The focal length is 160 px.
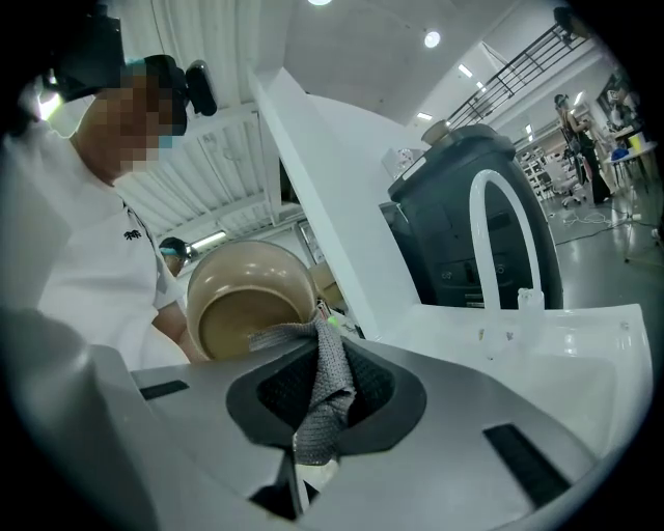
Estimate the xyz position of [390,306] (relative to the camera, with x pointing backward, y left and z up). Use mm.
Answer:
(-580, -230, -173)

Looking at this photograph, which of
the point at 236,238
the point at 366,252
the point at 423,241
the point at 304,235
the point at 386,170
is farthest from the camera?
the point at 236,238

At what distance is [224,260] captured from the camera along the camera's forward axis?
0.09 meters

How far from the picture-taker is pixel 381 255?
1.961ft

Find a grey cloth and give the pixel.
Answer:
(326, 389)

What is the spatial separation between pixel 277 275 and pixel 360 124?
2860 mm

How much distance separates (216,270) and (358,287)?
0.53 metres

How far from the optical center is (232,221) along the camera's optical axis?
273.8 cm

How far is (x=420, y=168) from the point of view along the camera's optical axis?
46.9 centimetres

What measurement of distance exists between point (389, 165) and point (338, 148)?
1.61 m

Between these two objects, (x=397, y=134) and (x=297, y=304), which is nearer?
(x=297, y=304)

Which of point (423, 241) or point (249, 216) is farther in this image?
point (249, 216)

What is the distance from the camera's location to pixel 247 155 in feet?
5.17

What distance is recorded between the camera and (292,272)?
0.10m

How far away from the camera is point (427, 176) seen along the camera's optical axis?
19.51 inches

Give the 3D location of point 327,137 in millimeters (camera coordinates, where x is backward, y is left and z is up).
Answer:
(-613, 21, 580)

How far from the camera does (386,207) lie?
104.9 centimetres

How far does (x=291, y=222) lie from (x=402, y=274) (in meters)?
3.19
